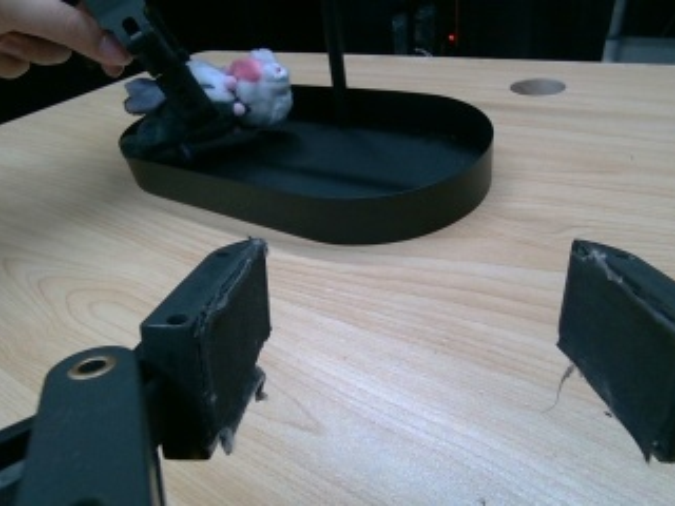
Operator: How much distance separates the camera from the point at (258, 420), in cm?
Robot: approximately 17.3cm
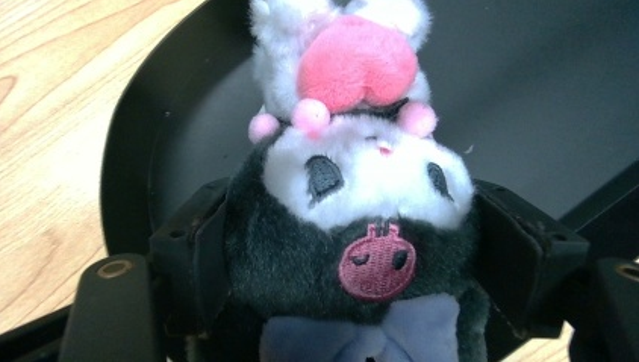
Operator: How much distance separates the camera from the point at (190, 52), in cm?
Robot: approximately 12.0cm
